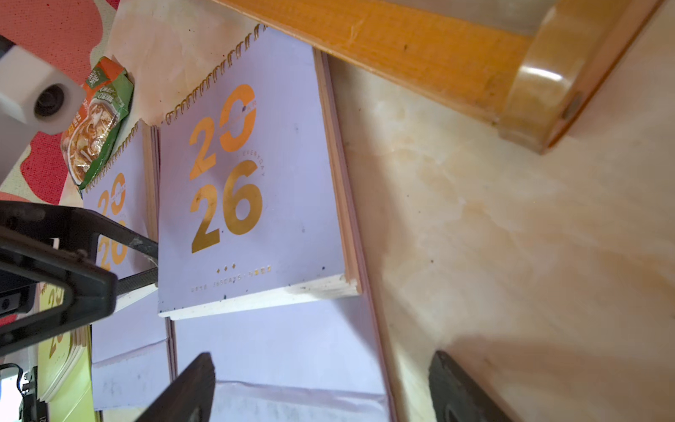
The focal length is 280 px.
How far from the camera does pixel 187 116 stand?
7.71 inches

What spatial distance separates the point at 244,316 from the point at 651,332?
6.18 inches

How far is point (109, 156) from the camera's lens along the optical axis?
0.317 meters

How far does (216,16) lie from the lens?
0.686 ft

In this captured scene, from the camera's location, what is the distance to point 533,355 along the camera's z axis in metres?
0.090

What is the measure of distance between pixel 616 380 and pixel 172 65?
31.9 cm

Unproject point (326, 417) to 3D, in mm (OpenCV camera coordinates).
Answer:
(-5, 84, 125)

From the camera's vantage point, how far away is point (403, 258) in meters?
0.113

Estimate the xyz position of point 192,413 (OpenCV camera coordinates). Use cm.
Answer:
(-4.4, 5.7, 8.3)

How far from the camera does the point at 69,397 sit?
30.2 cm

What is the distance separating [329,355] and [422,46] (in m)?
0.117

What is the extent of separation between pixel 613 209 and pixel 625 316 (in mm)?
27

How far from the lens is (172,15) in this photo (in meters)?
0.253

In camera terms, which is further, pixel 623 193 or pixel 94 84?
pixel 94 84

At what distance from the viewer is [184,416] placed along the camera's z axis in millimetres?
78

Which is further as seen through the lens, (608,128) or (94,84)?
(94,84)

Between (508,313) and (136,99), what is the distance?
1.167ft

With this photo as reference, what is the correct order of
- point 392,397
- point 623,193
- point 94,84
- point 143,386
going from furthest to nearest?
1. point 94,84
2. point 143,386
3. point 392,397
4. point 623,193

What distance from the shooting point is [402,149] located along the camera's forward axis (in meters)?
0.118

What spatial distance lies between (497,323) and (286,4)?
0.474 ft

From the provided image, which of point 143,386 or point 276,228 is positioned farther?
point 143,386

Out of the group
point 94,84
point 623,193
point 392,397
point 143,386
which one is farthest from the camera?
point 94,84

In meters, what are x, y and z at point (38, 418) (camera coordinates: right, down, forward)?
(-0.388, 0.250, 0.345)
